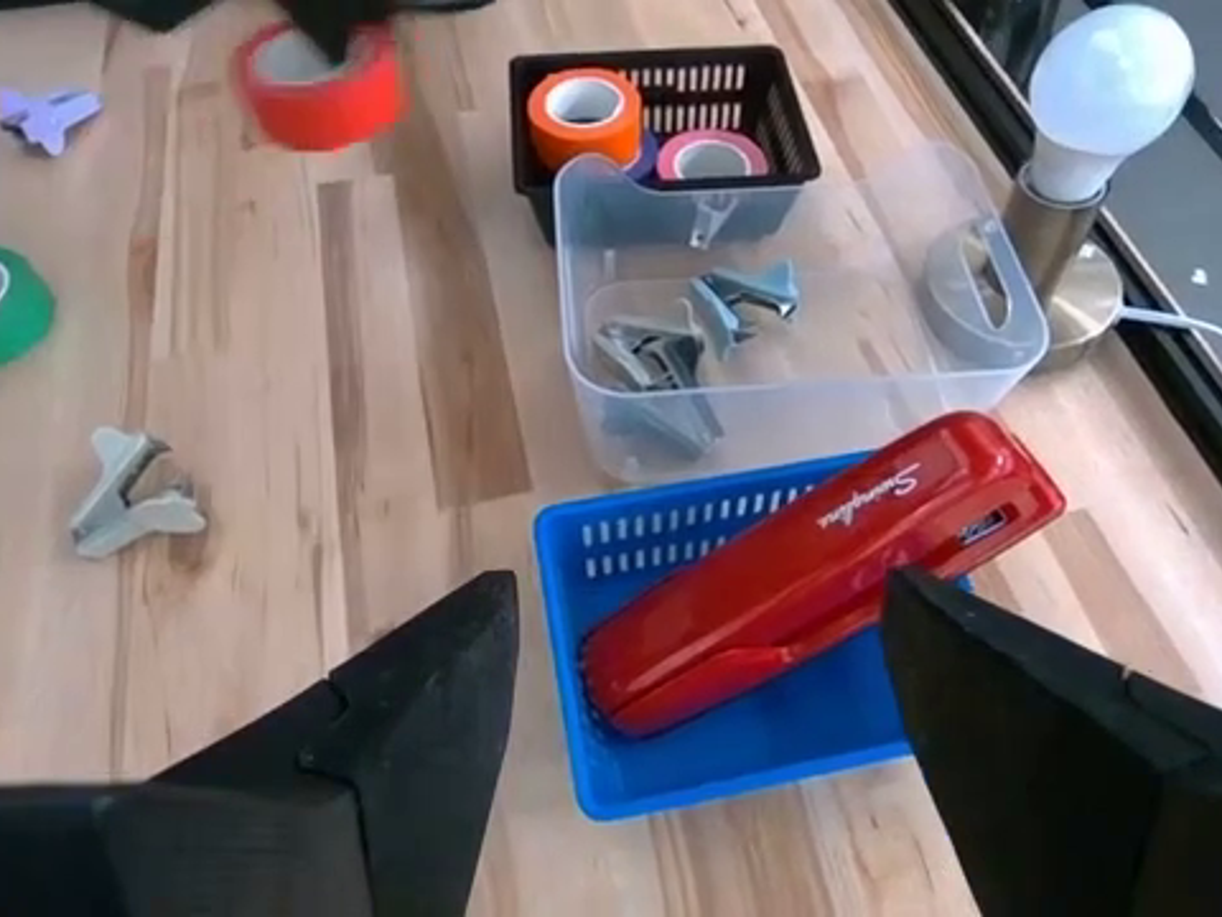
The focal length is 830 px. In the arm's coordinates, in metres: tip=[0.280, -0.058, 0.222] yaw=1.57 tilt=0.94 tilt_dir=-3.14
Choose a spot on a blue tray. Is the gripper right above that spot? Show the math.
Blue tray: at (813, 724)
Spot straight below the gripper: (667, 858)
Error right in the image ≈ 0.058 m
Error up in the image ≈ 0.047 m
Image right, in the arm's axes = (cos(yaw), sin(yaw)) = (cos(1.57), sin(1.57)) = (0.001, 1.000)
Image up, in the arm's axes = (-sin(yaw), cos(yaw)) = (-1.000, 0.001)
Move = error right · image right + error up · image up = 0.058 · (0.001, 1.000) + 0.047 · (-1.000, 0.001) = (-0.047, 0.058) m
Target = tip + move = (0.280, -0.058) + (-0.047, 0.058) = (0.233, 0.000) m
Length of the move = √((-0.047)² + 0.058²) = 0.075 m
Lined up (within 0.02 m)? 0.075 ≥ 0.02, so no
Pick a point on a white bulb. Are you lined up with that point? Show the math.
White bulb: at (1113, 75)
Spot straight below the gripper: (667, 858)
Error right in the image ≈ 0.175 m
Error up in the image ≈ 0.258 m
Image right, in the arm's axes = (cos(yaw), sin(yaw)) = (cos(1.57), sin(1.57)) = (0.001, 1.000)
Image up, in the arm's axes = (-sin(yaw), cos(yaw)) = (-1.000, 0.001)
Move = error right · image right + error up · image up = 0.175 · (0.001, 1.000) + 0.258 · (-1.000, 0.001) = (-0.258, 0.175) m
Target = tip + move = (0.280, -0.058) + (-0.258, 0.175) = (0.022, 0.117) m
Length of the move = √((-0.258)² + 0.175²) = 0.312 m
Lined up (within 0.02 m)? 0.312 ≥ 0.02, so no
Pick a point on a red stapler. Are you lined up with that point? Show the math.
Red stapler: at (950, 495)
Spot straight below the gripper: (667, 858)
Error right in the image ≈ 0.081 m
Error up in the image ≈ 0.079 m
Image right, in the arm's axes = (cos(yaw), sin(yaw)) = (cos(1.57), sin(1.57)) = (0.001, 1.000)
Image up, in the arm's axes = (-sin(yaw), cos(yaw)) = (-1.000, 0.001)
Move = error right · image right + error up · image up = 0.081 · (0.001, 1.000) + 0.079 · (-1.000, 0.001) = (-0.079, 0.081) m
Target = tip + move = (0.280, -0.058) + (-0.079, 0.081) = (0.201, 0.023) m
Length of the move = √((-0.079)² + 0.081²) = 0.113 m
Lined up (within 0.02 m)? 0.113 ≥ 0.02, so no
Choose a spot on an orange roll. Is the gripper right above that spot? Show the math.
Orange roll: at (581, 100)
Spot straight below the gripper: (667, 858)
Error right in the image ≈ -0.044 m
Error up in the image ≈ 0.377 m
Image right, in the arm's axes = (cos(yaw), sin(yaw)) = (cos(1.57), sin(1.57)) = (0.001, 1.000)
Image up, in the arm's axes = (-sin(yaw), cos(yaw)) = (-1.000, 0.001)
Move = error right · image right + error up · image up = -0.044 · (0.001, 1.000) + 0.377 · (-1.000, 0.001) = (-0.377, -0.044) m
Target = tip + move = (0.280, -0.058) + (-0.377, -0.044) = (-0.097, -0.102) m
Length of the move = √((-0.377)² + (-0.044)²) = 0.380 m
Lined up (within 0.02 m)? 0.380 ≥ 0.02, so no
